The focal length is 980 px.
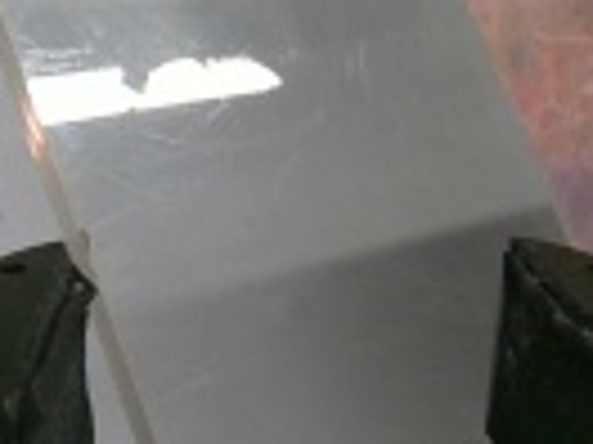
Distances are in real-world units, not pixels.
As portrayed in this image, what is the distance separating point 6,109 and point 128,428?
0.069m

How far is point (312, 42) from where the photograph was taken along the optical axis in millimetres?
250

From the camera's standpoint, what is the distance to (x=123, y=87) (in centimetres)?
21.3

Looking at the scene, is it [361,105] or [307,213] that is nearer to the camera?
[307,213]

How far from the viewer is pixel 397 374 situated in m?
0.213

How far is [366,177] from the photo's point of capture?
0.237 metres

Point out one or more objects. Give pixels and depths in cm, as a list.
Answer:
- sheet (289, 186): 22.3 cm

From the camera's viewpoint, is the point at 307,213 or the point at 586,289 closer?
the point at 586,289

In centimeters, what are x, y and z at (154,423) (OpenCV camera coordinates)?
(-2.7, 3.8, 17.9)

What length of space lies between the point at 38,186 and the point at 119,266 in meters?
0.023

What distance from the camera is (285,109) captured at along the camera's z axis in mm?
234

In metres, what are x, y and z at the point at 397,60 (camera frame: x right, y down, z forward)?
(0.026, -0.042, 0.263)

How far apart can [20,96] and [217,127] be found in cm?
4.5

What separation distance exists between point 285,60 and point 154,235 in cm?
6.5

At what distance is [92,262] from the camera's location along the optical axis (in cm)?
18.9

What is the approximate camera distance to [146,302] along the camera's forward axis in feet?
0.625

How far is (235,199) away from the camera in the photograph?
0.214m

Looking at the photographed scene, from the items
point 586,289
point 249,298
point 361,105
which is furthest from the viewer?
point 361,105
